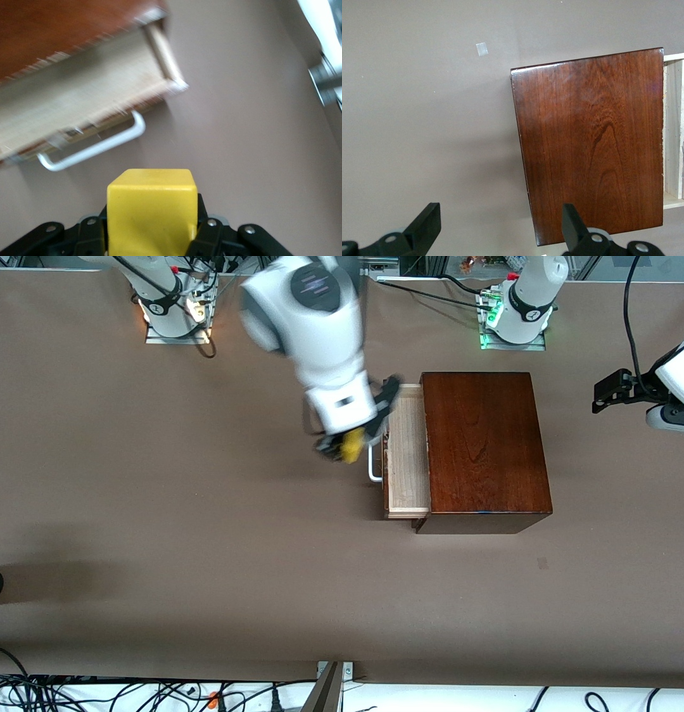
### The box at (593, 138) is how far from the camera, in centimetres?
36.6

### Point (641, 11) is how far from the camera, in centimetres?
51.9

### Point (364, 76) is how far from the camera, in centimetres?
52.5

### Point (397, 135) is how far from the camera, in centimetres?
55.8

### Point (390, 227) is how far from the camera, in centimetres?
61.1

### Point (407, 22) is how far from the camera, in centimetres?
50.3

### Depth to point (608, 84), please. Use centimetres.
34.8

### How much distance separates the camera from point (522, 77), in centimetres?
34.1

